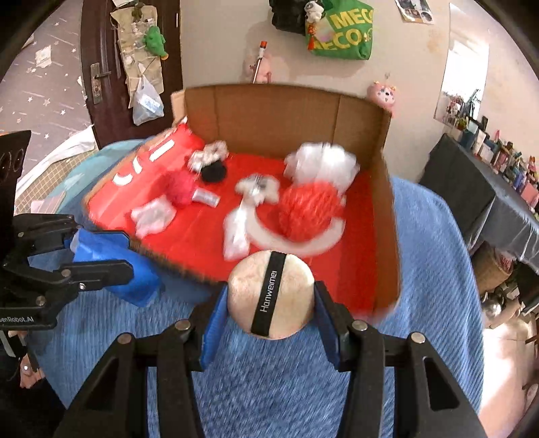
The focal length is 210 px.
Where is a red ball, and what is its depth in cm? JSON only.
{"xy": [308, 211], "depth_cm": 19.9}
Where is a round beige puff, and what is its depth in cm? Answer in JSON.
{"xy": [271, 295], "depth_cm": 11.1}
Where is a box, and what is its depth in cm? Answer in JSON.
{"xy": [387, 209], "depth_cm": 17.4}
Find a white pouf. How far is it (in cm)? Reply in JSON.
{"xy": [322, 167], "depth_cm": 24.3}
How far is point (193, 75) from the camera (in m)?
1.114
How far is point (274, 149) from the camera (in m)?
0.339
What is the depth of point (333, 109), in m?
0.256
